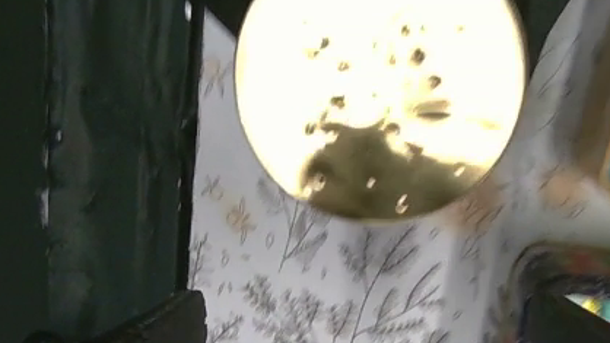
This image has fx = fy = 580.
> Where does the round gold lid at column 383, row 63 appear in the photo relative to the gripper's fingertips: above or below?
above
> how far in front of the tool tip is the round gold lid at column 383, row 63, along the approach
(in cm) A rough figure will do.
around 5 cm
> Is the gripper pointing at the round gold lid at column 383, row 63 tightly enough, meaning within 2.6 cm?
no
